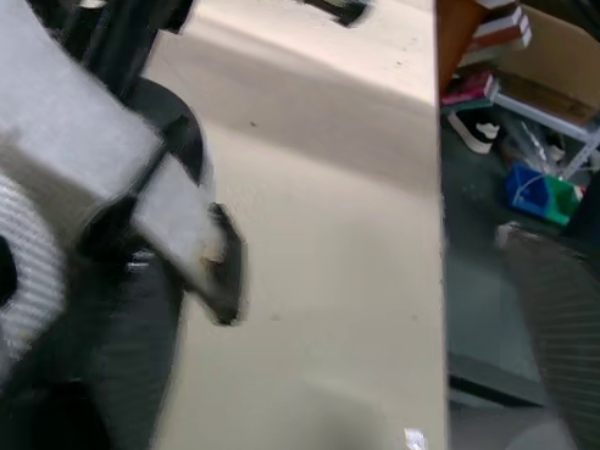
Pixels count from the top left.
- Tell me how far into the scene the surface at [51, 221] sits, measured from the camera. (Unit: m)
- 0.064 metres
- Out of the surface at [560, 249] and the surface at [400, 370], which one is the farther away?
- the surface at [400, 370]
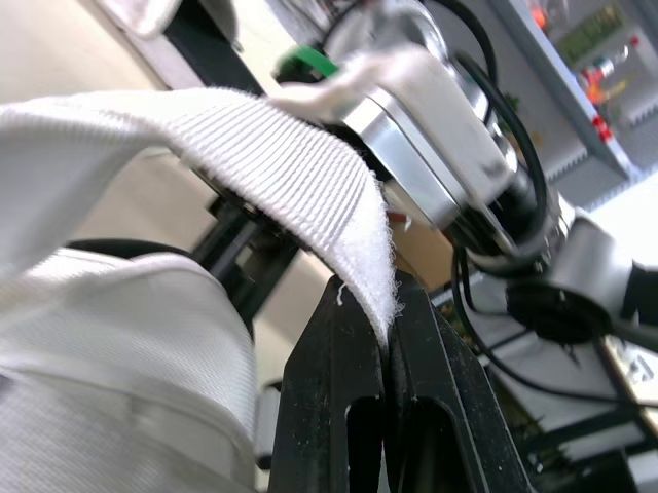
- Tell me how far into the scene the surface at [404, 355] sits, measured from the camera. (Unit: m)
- 0.062 metres
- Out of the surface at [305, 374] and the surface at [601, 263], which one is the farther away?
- the surface at [601, 263]
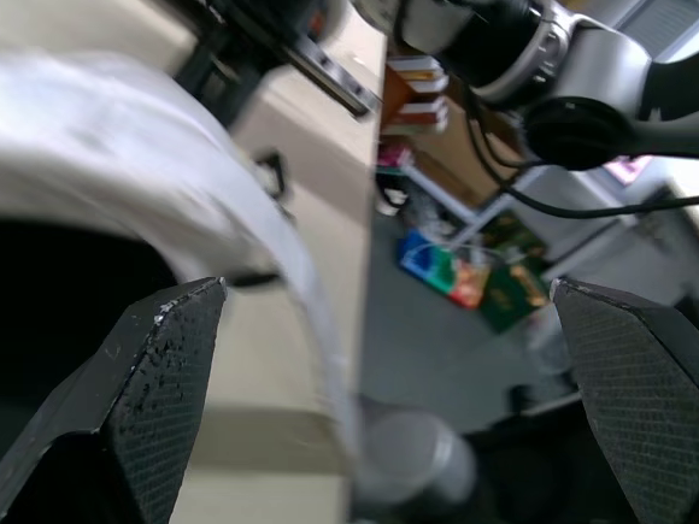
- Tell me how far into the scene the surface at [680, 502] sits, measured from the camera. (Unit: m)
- 0.064 metres
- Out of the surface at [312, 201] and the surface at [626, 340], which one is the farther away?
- the surface at [312, 201]
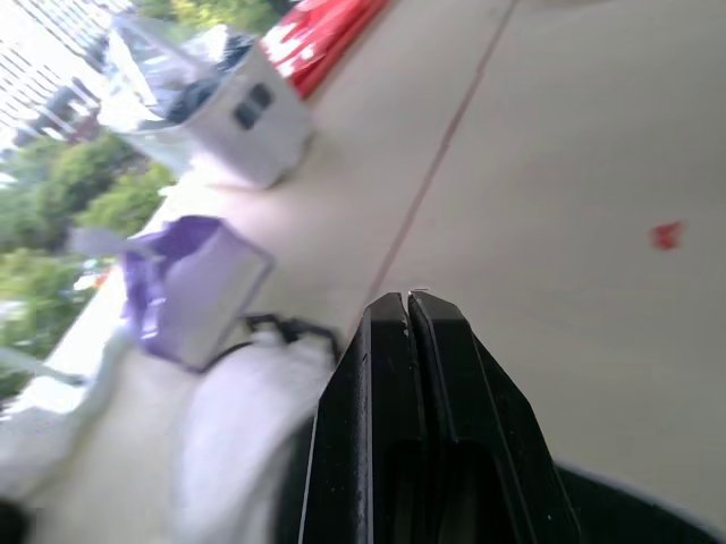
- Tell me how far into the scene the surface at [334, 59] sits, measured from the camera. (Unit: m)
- 0.471 metres
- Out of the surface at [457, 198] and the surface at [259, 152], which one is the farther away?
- the surface at [259, 152]
